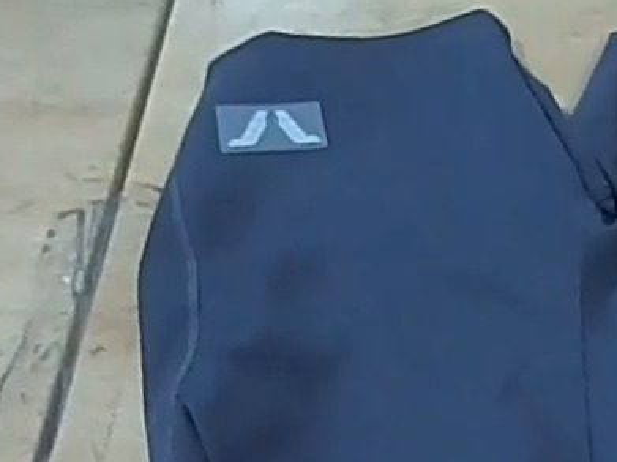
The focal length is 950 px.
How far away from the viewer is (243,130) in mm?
518

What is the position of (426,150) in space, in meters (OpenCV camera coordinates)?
(0.063, -0.041, 0.499)

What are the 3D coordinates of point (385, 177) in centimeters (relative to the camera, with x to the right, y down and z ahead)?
(4.2, -2.7, 49.5)

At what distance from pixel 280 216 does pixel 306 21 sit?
5.90 inches

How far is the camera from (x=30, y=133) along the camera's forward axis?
1.874 ft

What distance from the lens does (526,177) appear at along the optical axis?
46.9 centimetres

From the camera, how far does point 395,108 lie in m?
0.52

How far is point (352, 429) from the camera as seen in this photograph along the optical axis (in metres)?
0.41

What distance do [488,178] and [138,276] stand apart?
181 millimetres

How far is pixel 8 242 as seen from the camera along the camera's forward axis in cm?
52.9

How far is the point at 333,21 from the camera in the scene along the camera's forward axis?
583mm

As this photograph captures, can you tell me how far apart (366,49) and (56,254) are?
0.642 ft

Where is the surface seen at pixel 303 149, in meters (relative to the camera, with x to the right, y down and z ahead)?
(0.000, -0.042, 0.514)

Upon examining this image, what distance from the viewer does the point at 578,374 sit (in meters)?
0.41

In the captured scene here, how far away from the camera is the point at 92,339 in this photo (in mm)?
489

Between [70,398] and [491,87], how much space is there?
0.26 meters

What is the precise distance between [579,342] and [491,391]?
0.05 meters
